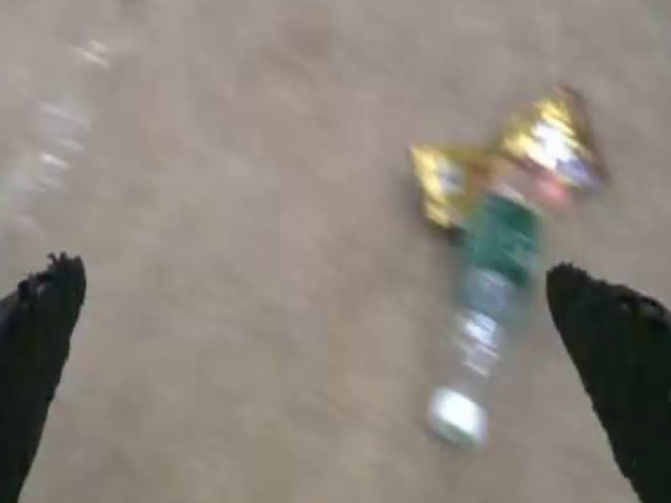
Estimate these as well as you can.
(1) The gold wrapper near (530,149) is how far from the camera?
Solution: 56.5 centimetres
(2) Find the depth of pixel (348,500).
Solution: 41.5 centimetres
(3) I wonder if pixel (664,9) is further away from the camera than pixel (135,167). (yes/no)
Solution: Yes
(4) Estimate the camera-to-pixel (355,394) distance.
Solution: 45.1 centimetres
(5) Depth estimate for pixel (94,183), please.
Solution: 49.4 centimetres
